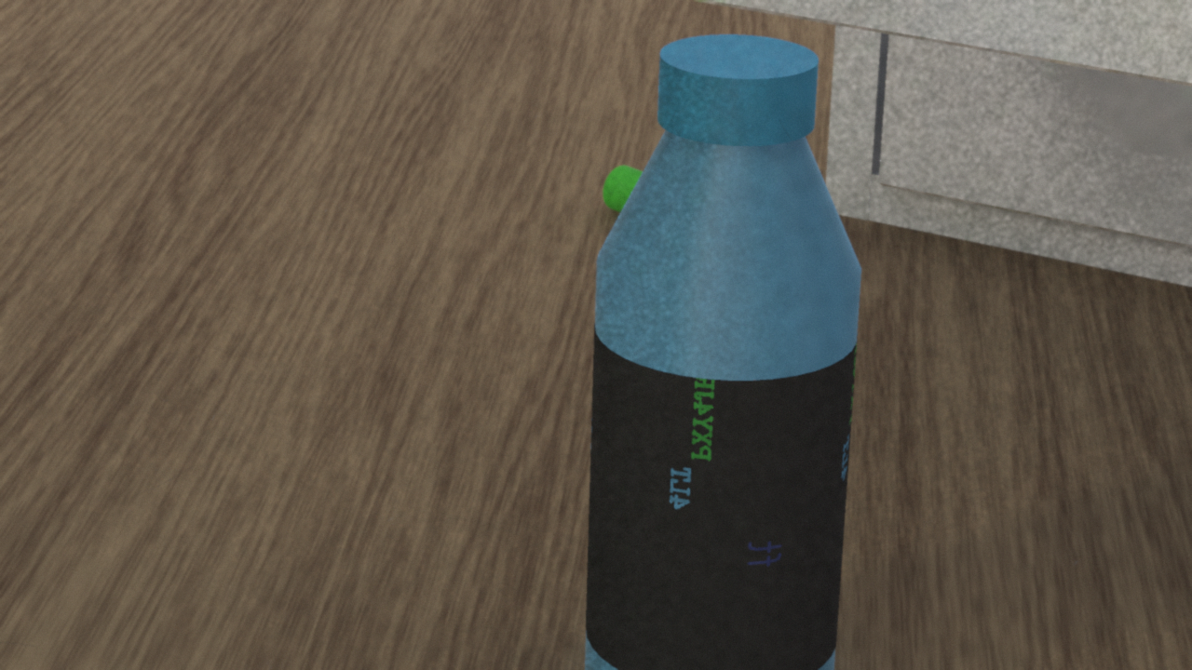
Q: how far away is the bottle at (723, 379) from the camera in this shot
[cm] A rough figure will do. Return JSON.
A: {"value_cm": 51}
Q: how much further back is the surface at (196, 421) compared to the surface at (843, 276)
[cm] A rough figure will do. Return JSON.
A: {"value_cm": 17}
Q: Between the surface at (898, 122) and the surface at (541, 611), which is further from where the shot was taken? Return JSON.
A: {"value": "surface at (898, 122)"}
